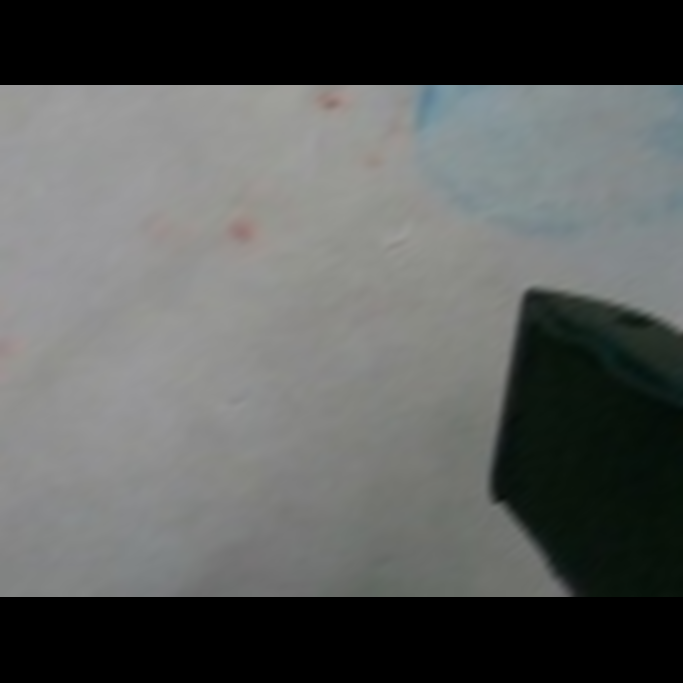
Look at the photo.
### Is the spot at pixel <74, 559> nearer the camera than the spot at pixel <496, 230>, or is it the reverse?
the spot at pixel <74, 559>

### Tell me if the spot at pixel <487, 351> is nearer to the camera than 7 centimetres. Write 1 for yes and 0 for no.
0

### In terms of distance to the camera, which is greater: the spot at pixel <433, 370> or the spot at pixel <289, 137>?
the spot at pixel <289, 137>

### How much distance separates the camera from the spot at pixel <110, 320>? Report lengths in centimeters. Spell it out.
fifteen centimetres

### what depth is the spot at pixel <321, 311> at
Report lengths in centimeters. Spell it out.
fifteen centimetres

